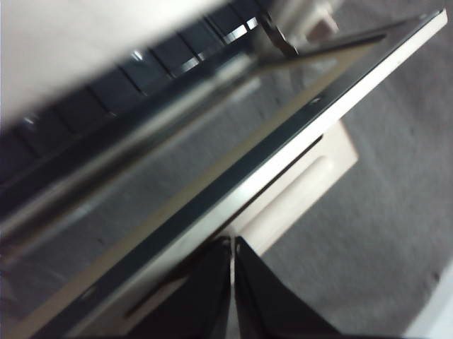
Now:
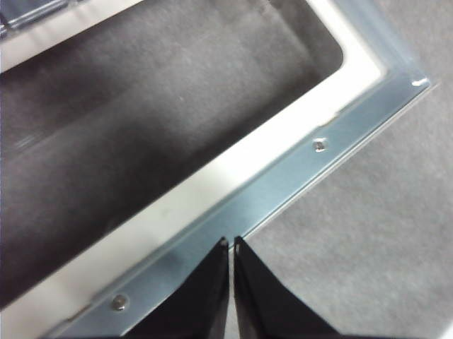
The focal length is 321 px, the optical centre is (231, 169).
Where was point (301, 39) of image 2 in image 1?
hidden
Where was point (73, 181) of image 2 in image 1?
hidden
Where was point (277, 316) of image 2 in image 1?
on the gripper
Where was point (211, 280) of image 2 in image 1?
on the gripper
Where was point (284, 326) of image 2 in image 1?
on the gripper
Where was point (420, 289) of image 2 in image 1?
[380, 316]
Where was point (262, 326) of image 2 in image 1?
on the gripper
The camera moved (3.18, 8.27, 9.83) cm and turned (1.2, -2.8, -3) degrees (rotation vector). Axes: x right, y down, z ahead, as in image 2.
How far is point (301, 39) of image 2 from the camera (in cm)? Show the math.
Same point in image 1: hidden, so can't triangulate
Depth by eye: about 22.9 cm
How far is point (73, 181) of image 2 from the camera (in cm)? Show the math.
Same point in image 1: hidden, so can't triangulate
Depth by eye: about 18.2 cm
